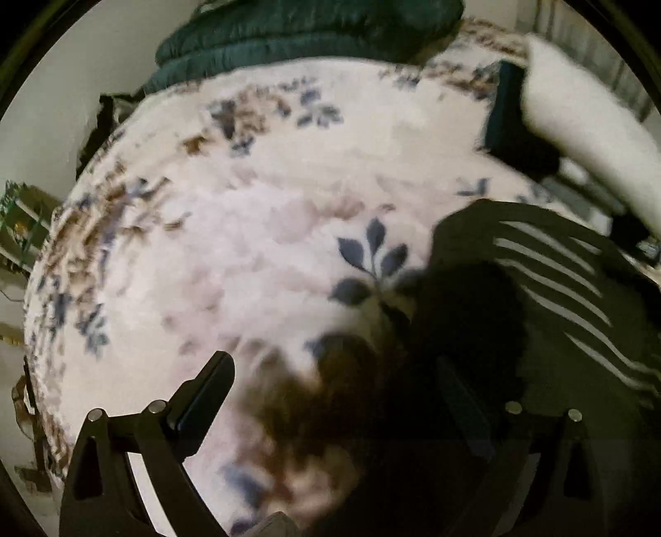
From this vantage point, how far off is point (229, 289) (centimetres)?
15.6

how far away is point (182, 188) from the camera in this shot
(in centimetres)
20.8

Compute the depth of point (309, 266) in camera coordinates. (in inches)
6.1

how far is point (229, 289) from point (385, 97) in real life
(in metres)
0.255

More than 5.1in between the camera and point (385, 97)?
yes

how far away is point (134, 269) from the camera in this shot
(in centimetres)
18.1

